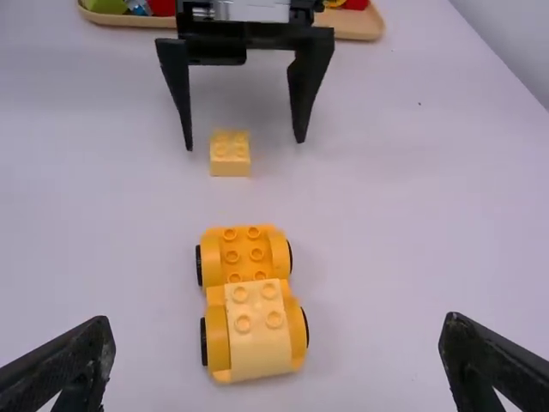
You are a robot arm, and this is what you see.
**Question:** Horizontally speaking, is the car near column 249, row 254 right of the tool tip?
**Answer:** No.

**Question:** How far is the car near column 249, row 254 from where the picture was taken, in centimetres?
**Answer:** That's 21.8cm.

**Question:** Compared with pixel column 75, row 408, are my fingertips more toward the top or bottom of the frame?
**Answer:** The fingertips are nearer the top of the frame than pixel column 75, row 408.

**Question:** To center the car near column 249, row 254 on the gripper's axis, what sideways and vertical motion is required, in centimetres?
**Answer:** Move the gripper 1.8cm to the left and 4.8cm down.

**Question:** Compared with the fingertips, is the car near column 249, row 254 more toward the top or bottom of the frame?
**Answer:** The car near column 249, row 254 is closer to the top edge than the fingertips.

